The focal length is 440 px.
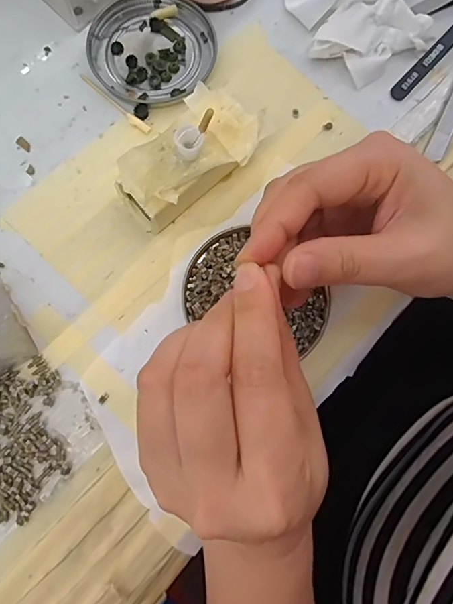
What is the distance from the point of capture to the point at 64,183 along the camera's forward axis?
0.251m

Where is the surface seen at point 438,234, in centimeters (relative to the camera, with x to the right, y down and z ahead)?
(9.0, -3.0, 18.8)

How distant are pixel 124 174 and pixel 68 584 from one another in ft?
0.651

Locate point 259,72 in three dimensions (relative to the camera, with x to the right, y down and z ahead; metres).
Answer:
(0.021, -0.151, 0.270)

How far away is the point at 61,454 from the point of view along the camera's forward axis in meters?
0.236

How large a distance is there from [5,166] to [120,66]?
9.5 cm

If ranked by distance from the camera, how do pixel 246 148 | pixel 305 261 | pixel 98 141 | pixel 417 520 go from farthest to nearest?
pixel 417 520
pixel 98 141
pixel 246 148
pixel 305 261

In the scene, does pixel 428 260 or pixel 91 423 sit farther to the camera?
pixel 91 423

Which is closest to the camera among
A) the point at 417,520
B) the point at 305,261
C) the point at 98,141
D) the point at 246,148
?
the point at 305,261

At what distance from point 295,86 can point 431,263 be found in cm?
15.3

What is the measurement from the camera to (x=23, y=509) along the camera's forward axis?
0.232 meters

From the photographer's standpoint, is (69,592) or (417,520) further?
(417,520)

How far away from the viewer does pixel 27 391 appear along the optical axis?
236mm

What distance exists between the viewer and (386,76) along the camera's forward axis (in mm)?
270

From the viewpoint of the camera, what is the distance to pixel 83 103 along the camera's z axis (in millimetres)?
256

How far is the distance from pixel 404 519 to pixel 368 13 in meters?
0.321

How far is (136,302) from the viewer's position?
0.809ft

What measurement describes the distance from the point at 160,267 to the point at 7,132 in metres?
0.127

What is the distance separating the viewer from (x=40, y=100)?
0.835 ft

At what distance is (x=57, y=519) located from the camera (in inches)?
9.06

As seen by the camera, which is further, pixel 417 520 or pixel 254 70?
pixel 417 520

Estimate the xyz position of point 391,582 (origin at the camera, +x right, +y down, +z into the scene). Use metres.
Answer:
(0.098, 0.165, 0.293)

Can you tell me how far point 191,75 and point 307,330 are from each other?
6.77 inches
